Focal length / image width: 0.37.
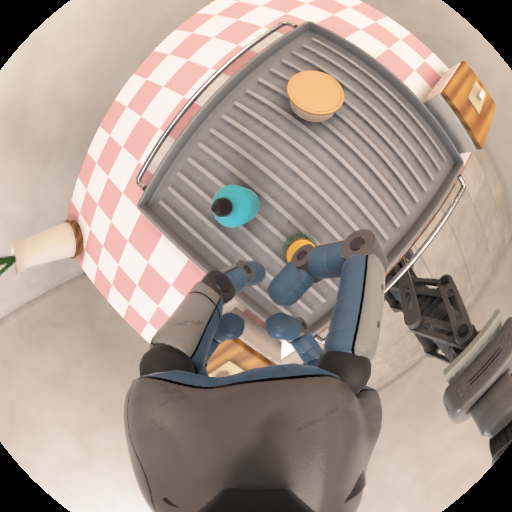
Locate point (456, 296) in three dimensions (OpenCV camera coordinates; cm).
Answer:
(51.4, 10.4, 28.5)

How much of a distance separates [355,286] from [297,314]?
0.459m

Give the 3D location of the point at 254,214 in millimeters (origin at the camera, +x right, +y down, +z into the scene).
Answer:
(-3, -81, 367)

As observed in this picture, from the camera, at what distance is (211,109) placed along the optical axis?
353mm

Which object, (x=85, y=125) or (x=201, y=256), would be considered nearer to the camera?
(x=201, y=256)

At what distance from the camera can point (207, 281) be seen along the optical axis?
0.073m

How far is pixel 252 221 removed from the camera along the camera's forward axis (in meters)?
0.429

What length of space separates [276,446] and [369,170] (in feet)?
1.561

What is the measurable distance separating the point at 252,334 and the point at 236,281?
16.25 inches

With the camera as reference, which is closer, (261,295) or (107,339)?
(261,295)

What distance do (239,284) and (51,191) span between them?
146.8cm

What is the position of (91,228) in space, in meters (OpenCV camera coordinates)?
(-0.618, -0.103, 0.524)

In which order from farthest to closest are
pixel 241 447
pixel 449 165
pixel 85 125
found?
pixel 85 125
pixel 449 165
pixel 241 447

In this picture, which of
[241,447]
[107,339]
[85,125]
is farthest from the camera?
[107,339]

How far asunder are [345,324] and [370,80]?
582 millimetres

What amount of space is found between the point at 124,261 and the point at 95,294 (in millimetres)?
1603

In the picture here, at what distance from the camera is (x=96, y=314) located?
1341mm

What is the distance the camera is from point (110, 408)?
82.5cm

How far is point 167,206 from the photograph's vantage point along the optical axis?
43.8cm

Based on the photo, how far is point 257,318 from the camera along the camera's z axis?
0.505 meters

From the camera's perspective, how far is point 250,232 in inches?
16.79

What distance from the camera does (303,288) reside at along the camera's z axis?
0.083 metres
